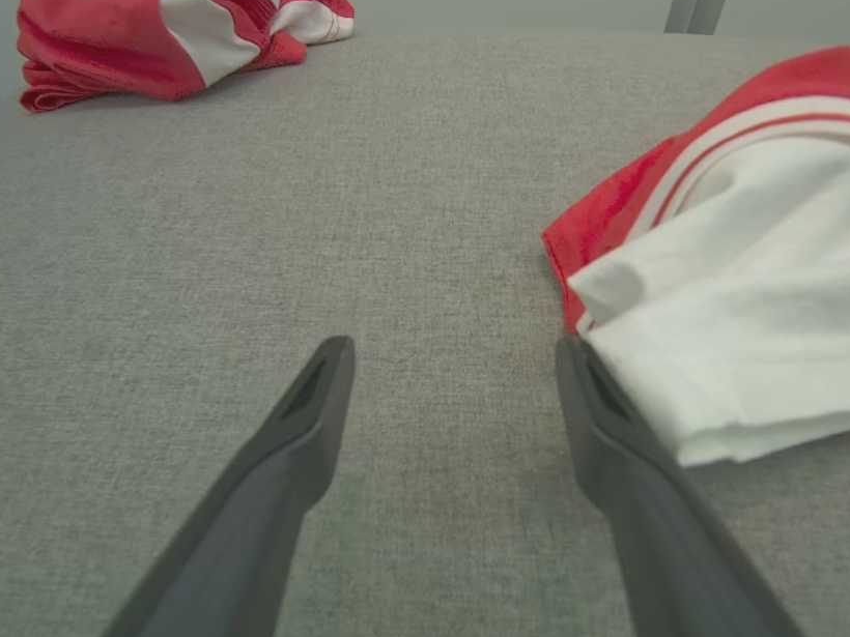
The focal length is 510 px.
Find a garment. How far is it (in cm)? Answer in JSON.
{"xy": [151, 32], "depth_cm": 23.2}
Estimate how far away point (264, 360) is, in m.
0.153
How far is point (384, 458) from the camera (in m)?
0.134
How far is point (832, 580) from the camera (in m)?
0.115
